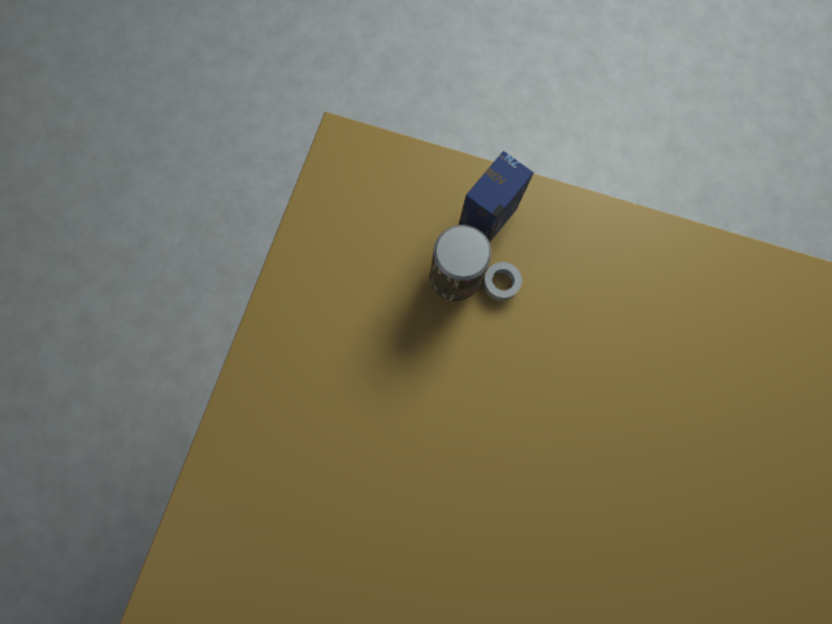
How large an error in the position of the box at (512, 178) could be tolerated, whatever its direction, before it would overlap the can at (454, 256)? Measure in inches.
0.9
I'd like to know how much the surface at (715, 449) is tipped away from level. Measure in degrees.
0
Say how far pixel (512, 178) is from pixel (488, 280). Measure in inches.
5.8
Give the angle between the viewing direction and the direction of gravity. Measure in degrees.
14
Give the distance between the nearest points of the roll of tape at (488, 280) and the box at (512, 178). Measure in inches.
1.2
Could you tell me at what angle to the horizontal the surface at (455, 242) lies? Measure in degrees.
0
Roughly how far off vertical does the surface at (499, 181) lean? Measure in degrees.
90
